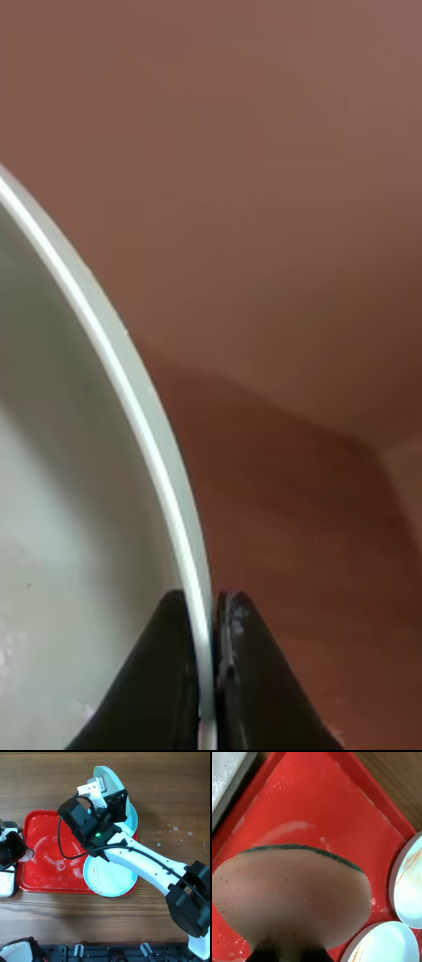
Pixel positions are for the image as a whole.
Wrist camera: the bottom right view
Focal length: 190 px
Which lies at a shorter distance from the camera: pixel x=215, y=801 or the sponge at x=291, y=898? the sponge at x=291, y=898
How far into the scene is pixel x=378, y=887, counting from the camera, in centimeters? roughly 31 cm
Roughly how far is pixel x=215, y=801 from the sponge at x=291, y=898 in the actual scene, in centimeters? roughly 15 cm
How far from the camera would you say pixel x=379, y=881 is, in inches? roughly 12 in
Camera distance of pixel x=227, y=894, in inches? roughly 3 in
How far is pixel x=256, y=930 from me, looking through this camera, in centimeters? roughly 7 cm
